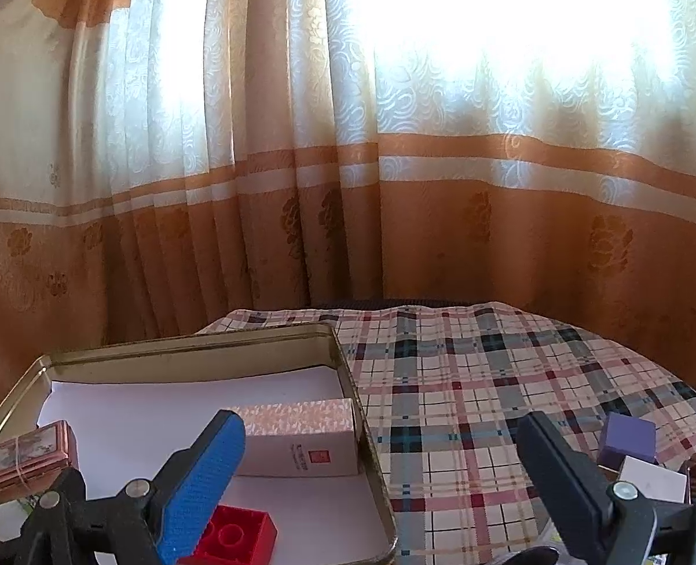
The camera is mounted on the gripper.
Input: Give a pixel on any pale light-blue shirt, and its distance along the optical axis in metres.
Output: I don't see any pale light-blue shirt in this image.
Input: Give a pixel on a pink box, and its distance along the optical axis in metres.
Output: [301, 440], 0.170 m
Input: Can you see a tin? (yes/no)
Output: yes
